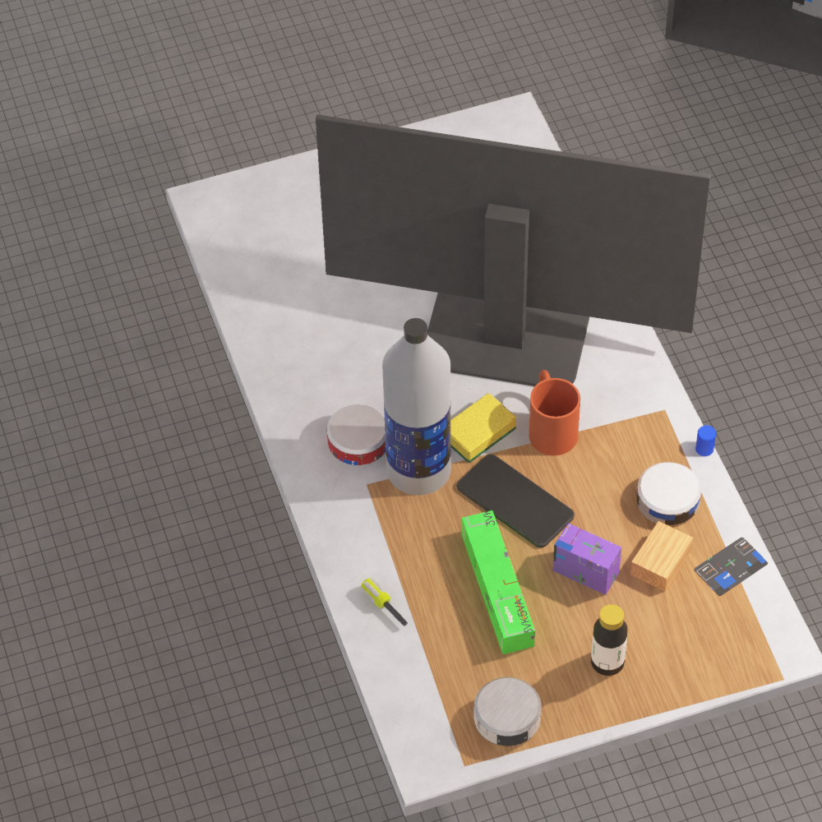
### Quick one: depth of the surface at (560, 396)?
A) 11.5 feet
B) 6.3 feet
A

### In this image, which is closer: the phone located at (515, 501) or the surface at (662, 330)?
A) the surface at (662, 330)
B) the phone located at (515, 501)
B

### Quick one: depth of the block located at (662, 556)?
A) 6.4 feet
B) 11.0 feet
B

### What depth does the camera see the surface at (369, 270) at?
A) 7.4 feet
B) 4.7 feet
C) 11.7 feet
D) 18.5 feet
C

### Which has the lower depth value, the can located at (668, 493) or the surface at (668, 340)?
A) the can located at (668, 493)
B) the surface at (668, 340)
A

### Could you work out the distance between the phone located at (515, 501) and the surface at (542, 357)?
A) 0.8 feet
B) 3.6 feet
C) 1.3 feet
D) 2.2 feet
A

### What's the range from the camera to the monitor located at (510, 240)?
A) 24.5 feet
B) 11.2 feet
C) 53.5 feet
B

